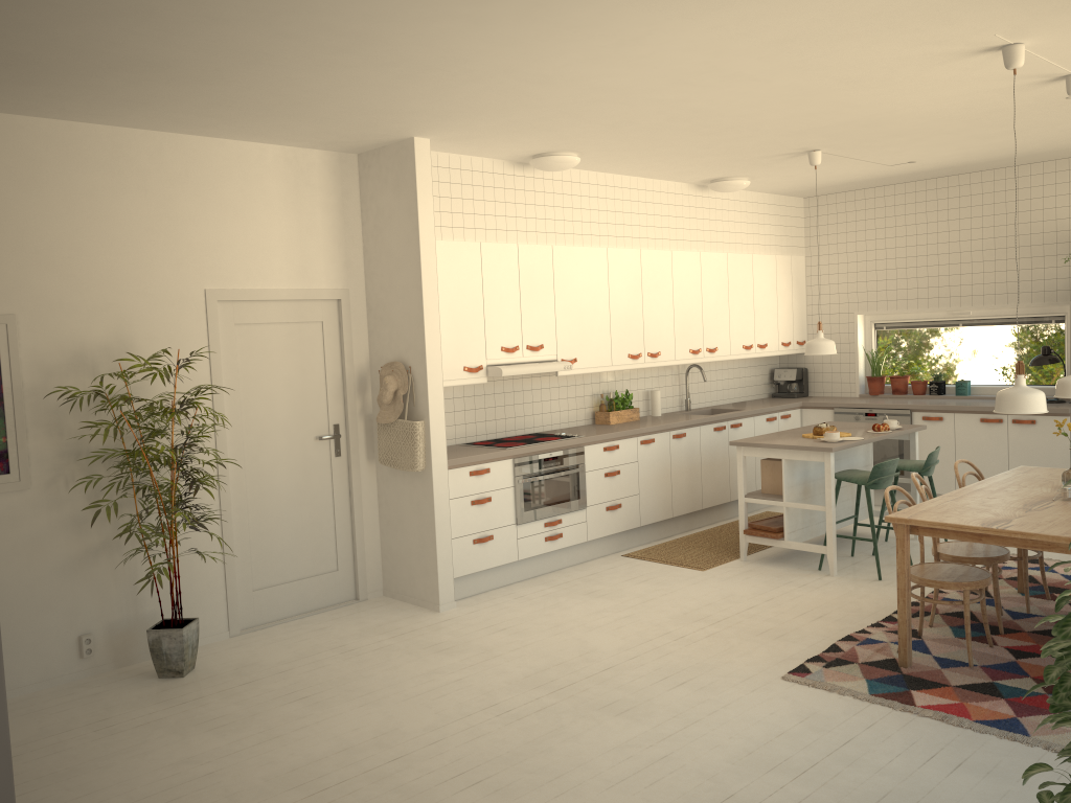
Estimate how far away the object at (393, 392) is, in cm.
582.0
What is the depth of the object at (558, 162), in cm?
636.9
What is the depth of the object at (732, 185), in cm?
779.9
